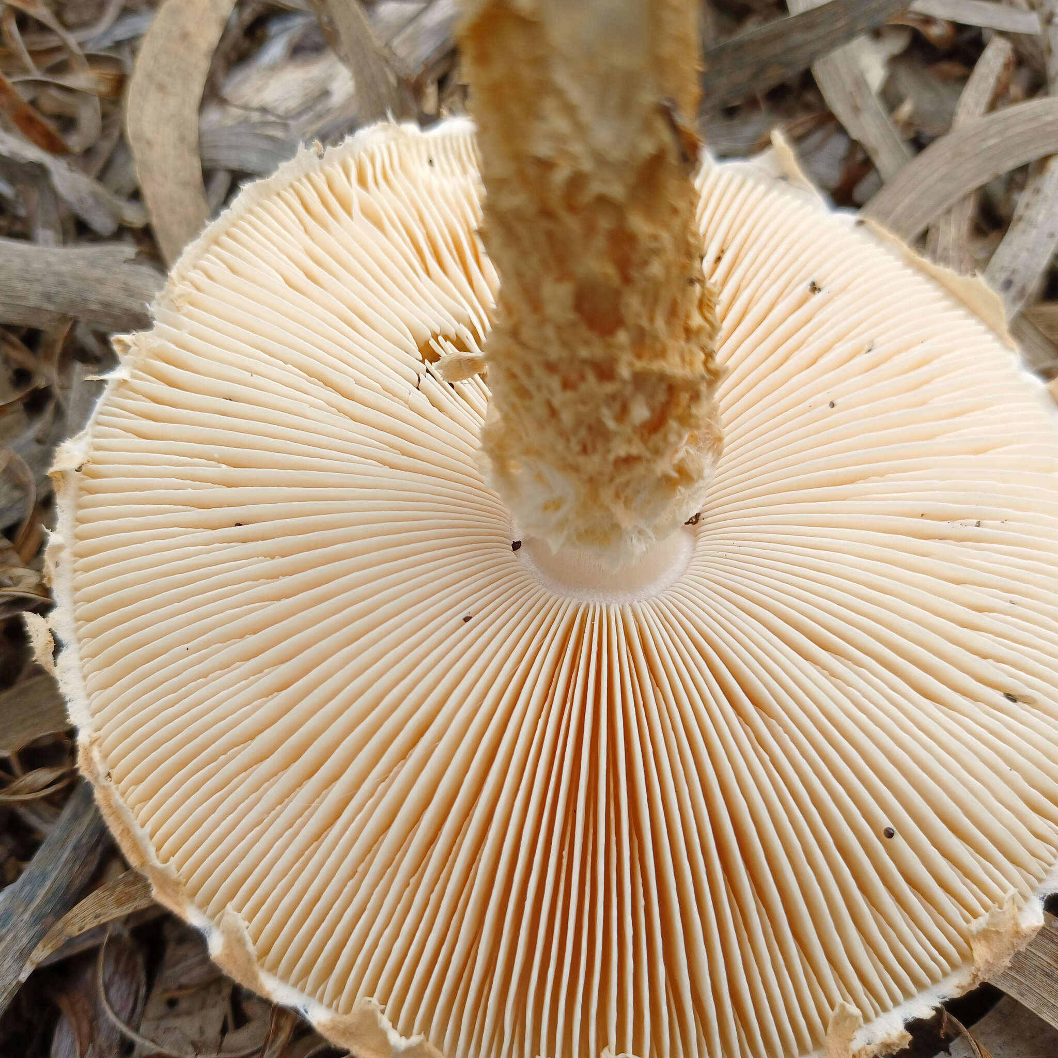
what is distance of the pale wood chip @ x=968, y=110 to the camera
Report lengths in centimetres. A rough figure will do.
15 centimetres
